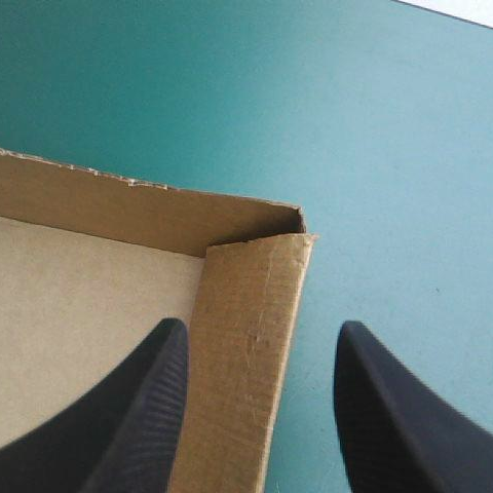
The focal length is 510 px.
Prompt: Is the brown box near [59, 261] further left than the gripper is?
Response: yes

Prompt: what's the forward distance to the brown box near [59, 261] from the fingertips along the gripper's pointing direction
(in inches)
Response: Something like 7.7in.

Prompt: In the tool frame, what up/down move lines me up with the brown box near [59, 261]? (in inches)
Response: It's 2.6in down.

